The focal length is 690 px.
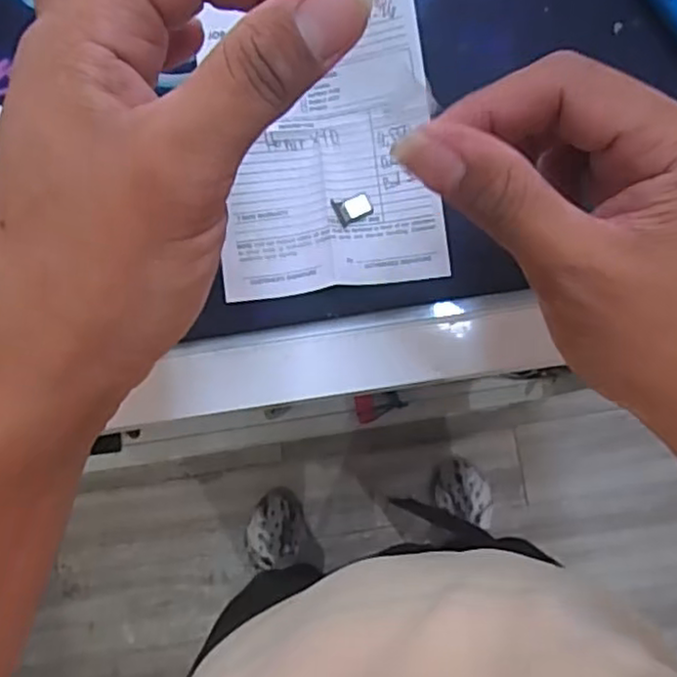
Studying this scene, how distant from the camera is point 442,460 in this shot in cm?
134.4

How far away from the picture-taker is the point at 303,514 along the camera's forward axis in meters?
1.325

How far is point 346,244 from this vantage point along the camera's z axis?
1.032ft

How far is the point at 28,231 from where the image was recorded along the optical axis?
0.158 meters

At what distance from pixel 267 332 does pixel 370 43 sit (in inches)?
5.47

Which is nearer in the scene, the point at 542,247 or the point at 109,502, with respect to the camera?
the point at 542,247

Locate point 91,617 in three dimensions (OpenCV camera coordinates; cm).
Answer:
(-47.2, 53.4, 132.2)

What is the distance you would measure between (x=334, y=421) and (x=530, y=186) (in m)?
0.893

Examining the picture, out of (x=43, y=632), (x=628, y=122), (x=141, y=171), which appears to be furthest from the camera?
(x=43, y=632)

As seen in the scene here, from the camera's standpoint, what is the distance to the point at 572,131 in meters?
0.199

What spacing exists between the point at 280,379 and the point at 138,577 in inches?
46.19

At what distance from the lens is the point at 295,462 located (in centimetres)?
134.1

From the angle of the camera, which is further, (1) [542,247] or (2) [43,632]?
(2) [43,632]

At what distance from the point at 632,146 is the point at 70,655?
1415 mm

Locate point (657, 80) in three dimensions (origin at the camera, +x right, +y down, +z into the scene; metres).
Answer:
(0.154, -0.124, 0.330)

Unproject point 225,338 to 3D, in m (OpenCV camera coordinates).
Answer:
(-0.051, 0.000, 0.310)

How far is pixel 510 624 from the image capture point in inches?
11.76

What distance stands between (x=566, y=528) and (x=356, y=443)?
0.426 meters

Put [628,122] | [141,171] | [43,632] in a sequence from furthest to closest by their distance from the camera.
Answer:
[43,632], [628,122], [141,171]

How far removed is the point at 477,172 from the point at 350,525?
1202 mm

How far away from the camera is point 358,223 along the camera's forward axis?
0.316m

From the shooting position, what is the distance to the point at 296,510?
4.342ft

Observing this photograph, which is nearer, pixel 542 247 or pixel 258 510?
pixel 542 247
